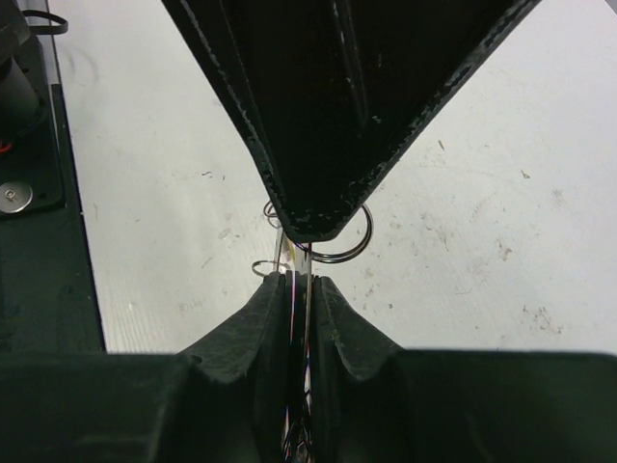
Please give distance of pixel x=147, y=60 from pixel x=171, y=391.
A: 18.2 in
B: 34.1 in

A

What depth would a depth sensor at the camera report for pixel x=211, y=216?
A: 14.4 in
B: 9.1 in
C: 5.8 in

A

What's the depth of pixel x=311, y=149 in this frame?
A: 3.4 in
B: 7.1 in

A

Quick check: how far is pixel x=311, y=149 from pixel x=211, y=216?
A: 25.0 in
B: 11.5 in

B

